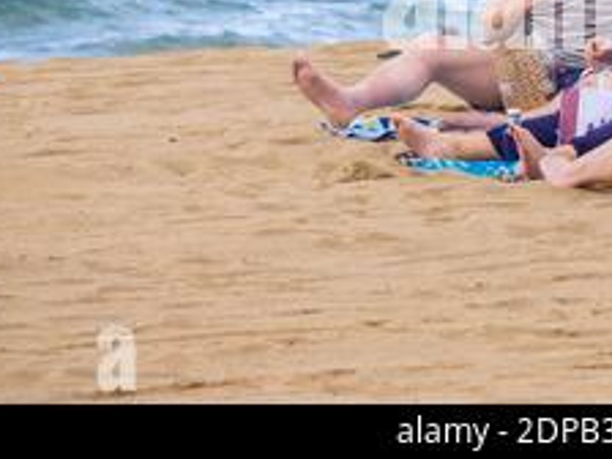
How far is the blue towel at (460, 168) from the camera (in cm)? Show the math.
Edges: (400, 163), (519, 168)
Actual size: about 37.8 cm
Apparent size = sqrt((519 - 400)^2 + (168 - 163)^2) = 119 px
Focal length: about 4670 px
Depth = focal length * actual size / apparent size = 4670 * 37.8 / 119 = 1483.4 cm
